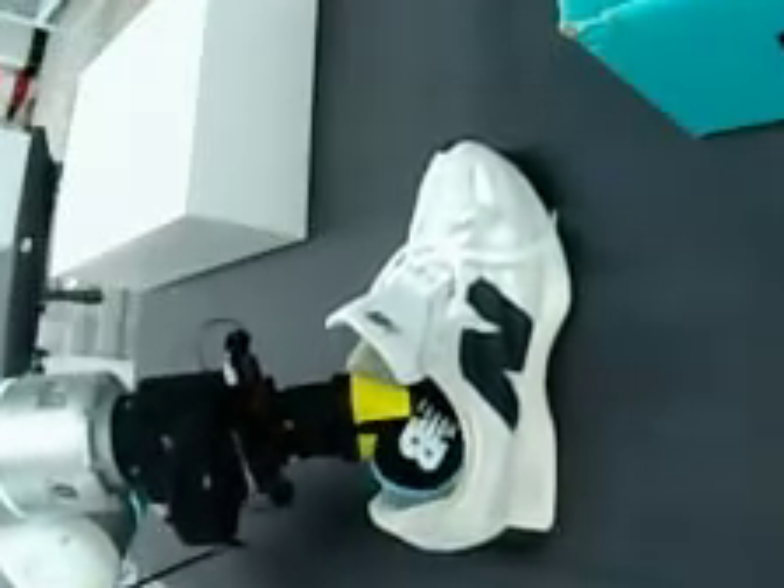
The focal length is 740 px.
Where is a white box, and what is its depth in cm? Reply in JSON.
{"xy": [194, 110], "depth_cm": 64.5}
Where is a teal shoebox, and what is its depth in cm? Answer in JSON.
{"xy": [715, 40], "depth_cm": 30.8}
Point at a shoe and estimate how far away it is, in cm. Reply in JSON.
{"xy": [467, 306], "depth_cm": 46.7}
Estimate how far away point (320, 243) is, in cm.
71.5
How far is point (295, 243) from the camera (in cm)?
74.3
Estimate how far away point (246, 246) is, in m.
0.760
